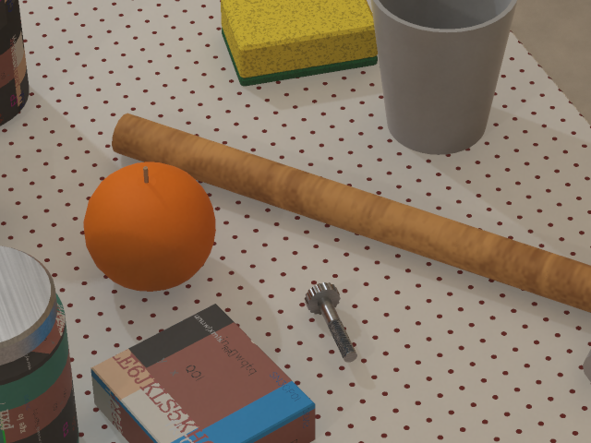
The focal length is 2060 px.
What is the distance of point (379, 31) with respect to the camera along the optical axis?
1186 mm

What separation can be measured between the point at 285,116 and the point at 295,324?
0.176 metres

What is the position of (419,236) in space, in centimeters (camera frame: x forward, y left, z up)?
(115.3, -7.0, -0.9)

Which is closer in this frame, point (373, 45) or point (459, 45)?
point (459, 45)

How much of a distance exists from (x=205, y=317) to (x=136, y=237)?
57mm

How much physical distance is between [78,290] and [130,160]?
0.112 meters

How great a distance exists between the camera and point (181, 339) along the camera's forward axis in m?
1.083

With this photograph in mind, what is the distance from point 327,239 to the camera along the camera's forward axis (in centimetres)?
118.1

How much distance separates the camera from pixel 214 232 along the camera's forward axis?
1138mm

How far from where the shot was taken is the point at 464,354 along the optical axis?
111.4 centimetres

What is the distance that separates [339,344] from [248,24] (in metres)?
0.260

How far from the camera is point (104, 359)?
43.83 inches

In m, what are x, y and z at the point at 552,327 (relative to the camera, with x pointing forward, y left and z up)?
(1.129, -0.141, -0.058)

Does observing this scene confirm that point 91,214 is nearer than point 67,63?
Yes

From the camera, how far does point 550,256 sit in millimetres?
1133

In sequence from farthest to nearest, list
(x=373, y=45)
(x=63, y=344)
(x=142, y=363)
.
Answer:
(x=373, y=45) → (x=142, y=363) → (x=63, y=344)

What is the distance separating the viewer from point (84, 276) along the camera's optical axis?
1160mm

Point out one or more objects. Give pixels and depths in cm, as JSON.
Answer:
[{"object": "bolt", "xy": [326, 305], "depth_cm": 112.3}, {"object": "sponge", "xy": [296, 38], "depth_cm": 126.6}]
